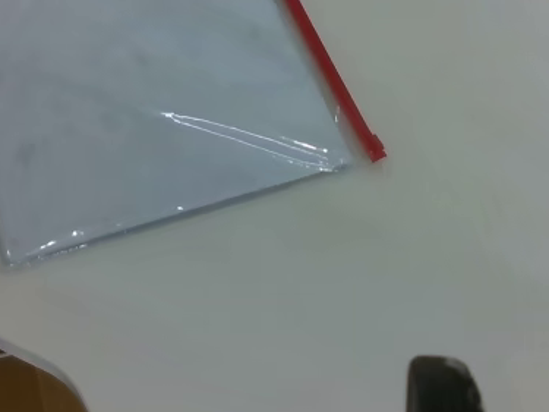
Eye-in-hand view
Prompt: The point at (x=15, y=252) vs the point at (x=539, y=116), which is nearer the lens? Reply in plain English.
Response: Between the point at (x=539, y=116) and the point at (x=15, y=252), the nearer to the camera turns out to be the point at (x=15, y=252).

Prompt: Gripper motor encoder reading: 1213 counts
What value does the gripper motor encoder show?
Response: 1213 counts

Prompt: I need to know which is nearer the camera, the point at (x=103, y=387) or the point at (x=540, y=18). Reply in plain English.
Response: The nearer to the camera, of the point at (x=103, y=387) and the point at (x=540, y=18), is the point at (x=103, y=387).

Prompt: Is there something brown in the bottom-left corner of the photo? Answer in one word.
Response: Yes

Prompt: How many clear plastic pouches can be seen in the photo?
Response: There is one clear plastic pouch.

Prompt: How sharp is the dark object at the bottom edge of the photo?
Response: Blurry and out of focus

